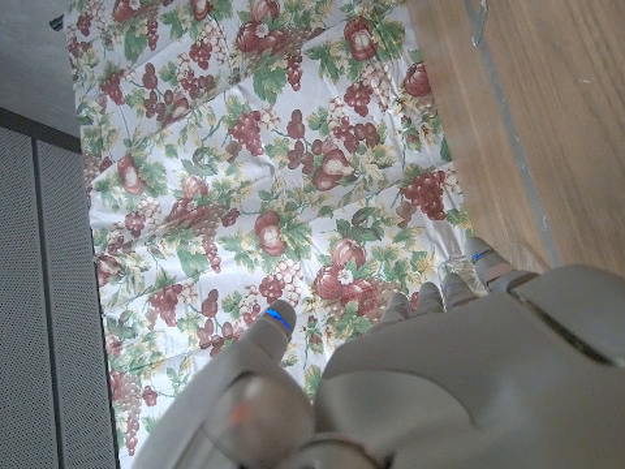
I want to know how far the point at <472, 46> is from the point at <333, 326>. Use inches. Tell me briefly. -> Roughly 17.3 inches in a straight line.
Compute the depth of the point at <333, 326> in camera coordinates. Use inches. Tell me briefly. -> Close to 21.3 inches.
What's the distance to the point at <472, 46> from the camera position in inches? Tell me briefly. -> Approximately 11.3 inches.
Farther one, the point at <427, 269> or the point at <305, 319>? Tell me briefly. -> Looks like the point at <305, 319>.
